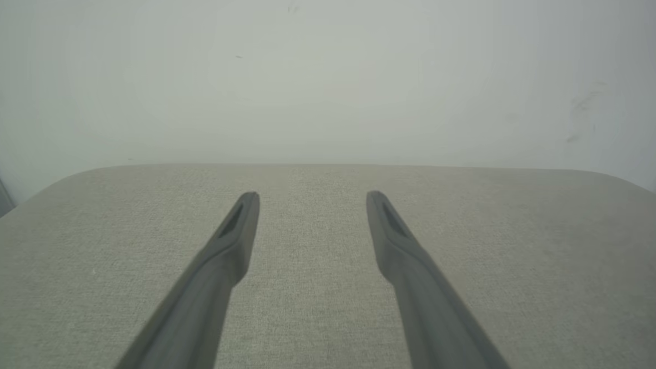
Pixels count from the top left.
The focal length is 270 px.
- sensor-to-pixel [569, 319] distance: 0.23 m.
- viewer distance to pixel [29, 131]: 0.56 m.
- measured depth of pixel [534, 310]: 0.24 m.
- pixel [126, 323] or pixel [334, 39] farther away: Pixel [334, 39].
